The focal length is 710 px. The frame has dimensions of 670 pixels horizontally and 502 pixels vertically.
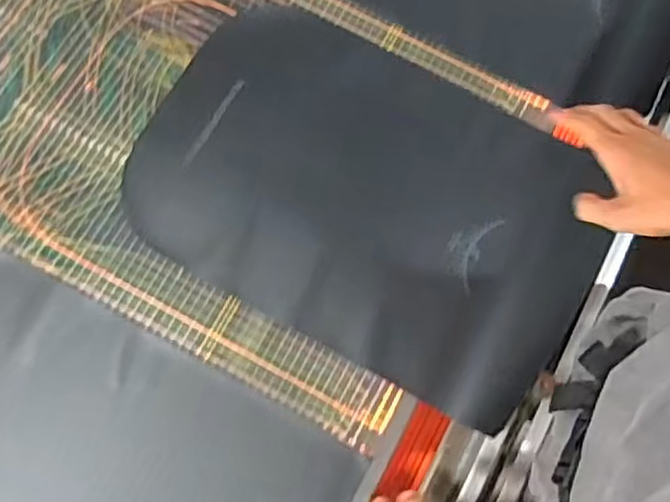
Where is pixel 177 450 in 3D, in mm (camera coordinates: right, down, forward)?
(-149, 189, 716)

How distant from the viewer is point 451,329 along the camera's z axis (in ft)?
2.48

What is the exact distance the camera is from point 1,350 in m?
0.74

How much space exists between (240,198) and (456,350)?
11.04 inches

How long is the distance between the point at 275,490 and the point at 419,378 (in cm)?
17.6

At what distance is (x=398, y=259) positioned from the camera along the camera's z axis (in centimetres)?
77.3

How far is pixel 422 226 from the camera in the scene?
30.54 inches

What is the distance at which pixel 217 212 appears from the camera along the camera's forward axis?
76.4 cm

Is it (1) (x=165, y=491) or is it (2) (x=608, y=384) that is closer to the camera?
(2) (x=608, y=384)

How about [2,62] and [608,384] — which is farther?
[2,62]

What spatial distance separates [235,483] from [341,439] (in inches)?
4.26

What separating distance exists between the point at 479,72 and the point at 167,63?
350mm

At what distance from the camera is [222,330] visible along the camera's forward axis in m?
0.74

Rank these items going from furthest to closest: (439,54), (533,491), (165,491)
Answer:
(439,54) → (165,491) → (533,491)

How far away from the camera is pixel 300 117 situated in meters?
0.79

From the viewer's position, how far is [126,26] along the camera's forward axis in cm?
80.3

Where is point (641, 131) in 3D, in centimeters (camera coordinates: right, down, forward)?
(25.4, -9.9, 56.8)

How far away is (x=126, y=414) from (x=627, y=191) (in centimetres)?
51.0

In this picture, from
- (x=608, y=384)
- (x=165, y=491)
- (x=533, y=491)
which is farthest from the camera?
(x=165, y=491)

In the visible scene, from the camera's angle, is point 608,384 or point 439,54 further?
point 439,54

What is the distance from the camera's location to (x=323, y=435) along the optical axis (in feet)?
2.35

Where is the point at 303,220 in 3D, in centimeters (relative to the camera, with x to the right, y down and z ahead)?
(-3.3, -3.3, 77.7)

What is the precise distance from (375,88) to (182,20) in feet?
0.77
